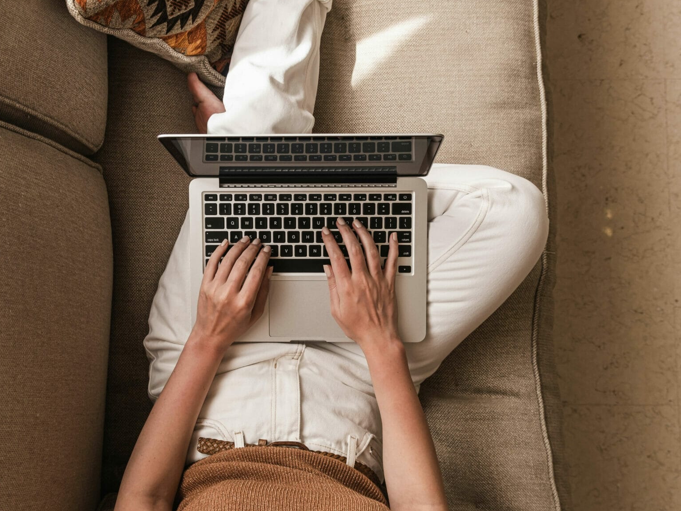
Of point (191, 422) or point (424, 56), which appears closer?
point (191, 422)

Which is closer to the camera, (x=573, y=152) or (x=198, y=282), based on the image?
(x=198, y=282)

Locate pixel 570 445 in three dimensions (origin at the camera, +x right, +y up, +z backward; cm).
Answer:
(59, -49, -136)

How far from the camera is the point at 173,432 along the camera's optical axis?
793 millimetres

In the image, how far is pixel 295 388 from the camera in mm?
850

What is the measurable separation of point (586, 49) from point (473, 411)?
1.05 meters

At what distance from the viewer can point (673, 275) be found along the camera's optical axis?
139 cm

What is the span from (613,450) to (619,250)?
1.69 ft

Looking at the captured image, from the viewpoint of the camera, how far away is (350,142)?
2.66 feet

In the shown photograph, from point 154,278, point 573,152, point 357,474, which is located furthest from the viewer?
point 573,152

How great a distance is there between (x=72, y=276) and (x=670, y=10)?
1.61 meters

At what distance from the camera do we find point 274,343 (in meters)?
0.89

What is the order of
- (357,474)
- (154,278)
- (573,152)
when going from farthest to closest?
(573,152)
(154,278)
(357,474)

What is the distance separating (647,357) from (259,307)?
1.07m

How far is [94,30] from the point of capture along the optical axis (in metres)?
0.90

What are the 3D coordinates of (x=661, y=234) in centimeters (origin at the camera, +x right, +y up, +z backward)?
(83, 6, -139)

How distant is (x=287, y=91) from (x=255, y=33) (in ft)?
0.39

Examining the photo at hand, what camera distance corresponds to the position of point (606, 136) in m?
1.42

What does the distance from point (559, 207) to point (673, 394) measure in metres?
0.55

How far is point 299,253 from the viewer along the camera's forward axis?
861mm

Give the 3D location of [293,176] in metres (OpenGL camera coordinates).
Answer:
(-0.08, 0.13, -0.85)

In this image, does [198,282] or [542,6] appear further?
[542,6]

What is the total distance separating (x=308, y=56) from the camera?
95cm
